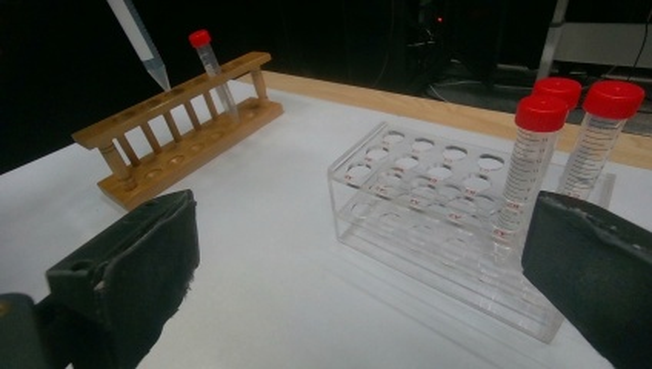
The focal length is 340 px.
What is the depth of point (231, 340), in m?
0.222
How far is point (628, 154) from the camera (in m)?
0.340
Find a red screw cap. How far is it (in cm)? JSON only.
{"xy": [542, 109], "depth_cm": 15.4}
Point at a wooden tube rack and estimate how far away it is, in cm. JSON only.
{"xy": [142, 179], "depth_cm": 36.8}
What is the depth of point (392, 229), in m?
0.272
